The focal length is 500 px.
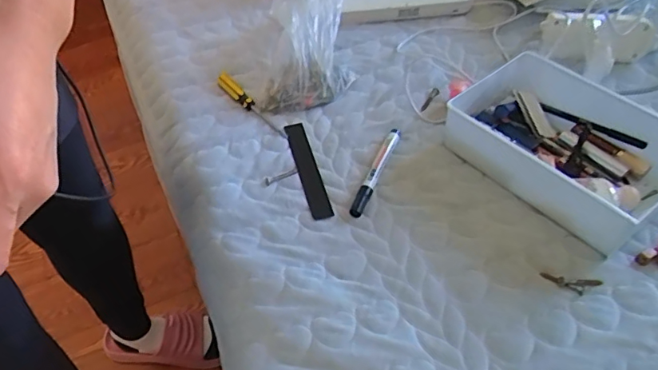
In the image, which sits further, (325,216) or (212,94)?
(212,94)

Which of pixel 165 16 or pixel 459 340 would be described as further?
pixel 165 16

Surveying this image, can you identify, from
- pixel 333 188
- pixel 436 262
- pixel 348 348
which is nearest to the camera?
pixel 348 348

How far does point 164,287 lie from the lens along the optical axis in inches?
39.05

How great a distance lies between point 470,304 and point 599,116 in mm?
275

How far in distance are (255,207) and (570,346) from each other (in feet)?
1.090

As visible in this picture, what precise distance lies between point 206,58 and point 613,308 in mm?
573

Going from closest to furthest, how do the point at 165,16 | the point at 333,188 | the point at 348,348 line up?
the point at 348,348, the point at 333,188, the point at 165,16

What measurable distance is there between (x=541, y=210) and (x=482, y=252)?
8.7 cm

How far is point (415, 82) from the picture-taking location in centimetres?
67.6

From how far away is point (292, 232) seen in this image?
0.533m

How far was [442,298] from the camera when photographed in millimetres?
484

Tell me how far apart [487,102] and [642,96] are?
195mm

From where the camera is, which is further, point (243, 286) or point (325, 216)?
point (325, 216)

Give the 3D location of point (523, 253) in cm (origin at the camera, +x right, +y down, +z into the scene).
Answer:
(18.9, 6.9, 50.8)

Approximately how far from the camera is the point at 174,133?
2.091 ft

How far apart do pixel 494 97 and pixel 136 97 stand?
1.628ft

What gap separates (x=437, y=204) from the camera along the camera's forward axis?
0.554 metres

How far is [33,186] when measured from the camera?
8.63 inches

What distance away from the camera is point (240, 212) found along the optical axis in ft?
1.793

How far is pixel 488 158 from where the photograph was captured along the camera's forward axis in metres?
0.568

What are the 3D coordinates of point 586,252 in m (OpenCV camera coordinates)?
(0.255, 0.070, 0.522)

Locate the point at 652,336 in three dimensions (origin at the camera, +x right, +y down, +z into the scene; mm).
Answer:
(281, 134, 457)
